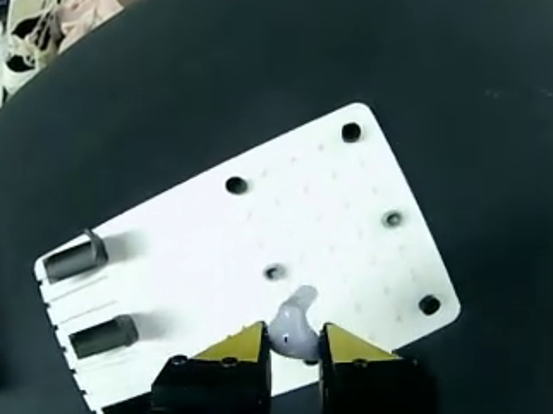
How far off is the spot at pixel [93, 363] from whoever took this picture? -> ~25 cm.
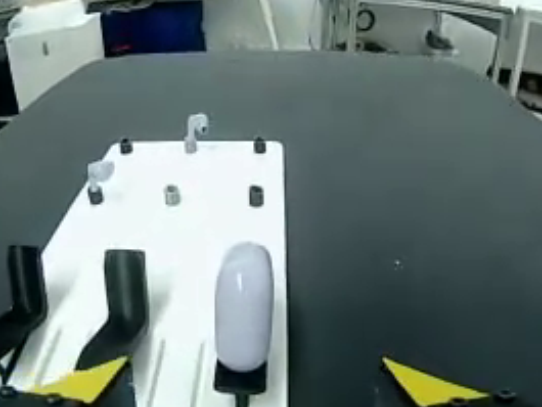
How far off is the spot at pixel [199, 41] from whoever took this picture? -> ~276 cm.
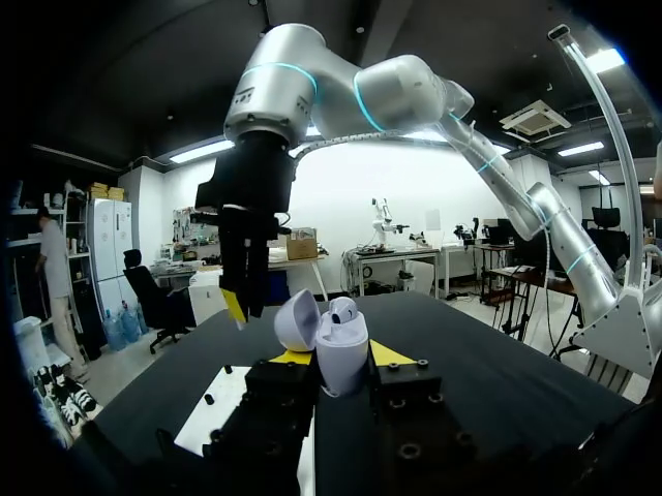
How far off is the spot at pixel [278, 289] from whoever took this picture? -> ~273 cm.
